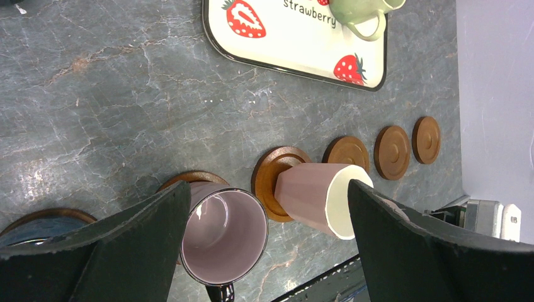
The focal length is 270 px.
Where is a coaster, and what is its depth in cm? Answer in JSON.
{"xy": [391, 145], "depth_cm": 53.9}
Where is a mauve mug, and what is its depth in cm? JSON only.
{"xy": [312, 185], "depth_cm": 30.3}
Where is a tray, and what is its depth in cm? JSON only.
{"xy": [293, 41], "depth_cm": 40.0}
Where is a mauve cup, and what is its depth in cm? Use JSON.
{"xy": [227, 229], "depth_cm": 32.7}
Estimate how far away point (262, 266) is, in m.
0.38
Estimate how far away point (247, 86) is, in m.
0.36
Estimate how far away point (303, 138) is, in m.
0.42
